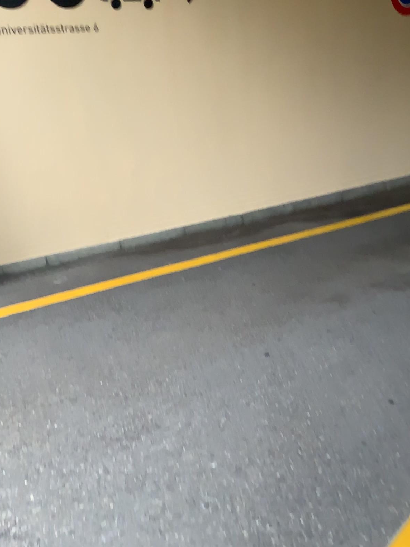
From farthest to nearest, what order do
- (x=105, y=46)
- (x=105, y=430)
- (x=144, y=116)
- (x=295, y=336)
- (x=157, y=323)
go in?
(x=144, y=116) → (x=105, y=46) → (x=157, y=323) → (x=295, y=336) → (x=105, y=430)

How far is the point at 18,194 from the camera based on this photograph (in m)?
4.32

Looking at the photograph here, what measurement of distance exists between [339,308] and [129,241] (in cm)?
222

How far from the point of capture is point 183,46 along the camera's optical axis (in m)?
4.66

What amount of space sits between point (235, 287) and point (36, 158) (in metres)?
1.91

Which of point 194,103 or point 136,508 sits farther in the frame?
point 194,103

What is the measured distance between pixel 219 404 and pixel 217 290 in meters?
1.41

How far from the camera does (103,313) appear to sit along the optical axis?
3.49m

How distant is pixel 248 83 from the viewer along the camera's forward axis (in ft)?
16.4

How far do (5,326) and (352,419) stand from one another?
7.24ft

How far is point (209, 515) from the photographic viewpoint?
69.4 inches

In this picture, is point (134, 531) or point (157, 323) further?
point (157, 323)

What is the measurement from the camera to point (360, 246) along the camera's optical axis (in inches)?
173

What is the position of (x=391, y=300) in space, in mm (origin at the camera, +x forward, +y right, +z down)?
(3286, 1126, 164)

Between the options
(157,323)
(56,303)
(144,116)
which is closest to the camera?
(157,323)

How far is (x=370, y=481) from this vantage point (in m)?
1.83

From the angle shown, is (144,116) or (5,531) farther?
(144,116)

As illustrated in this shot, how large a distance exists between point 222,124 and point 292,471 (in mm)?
3705

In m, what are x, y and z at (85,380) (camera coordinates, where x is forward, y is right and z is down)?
(2.68, -0.58, 0.52)

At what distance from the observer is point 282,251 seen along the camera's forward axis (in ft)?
14.6

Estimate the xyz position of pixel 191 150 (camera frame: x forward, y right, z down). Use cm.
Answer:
(493, -12, -110)

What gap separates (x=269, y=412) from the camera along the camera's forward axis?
7.46ft

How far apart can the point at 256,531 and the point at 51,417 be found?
43.5 inches
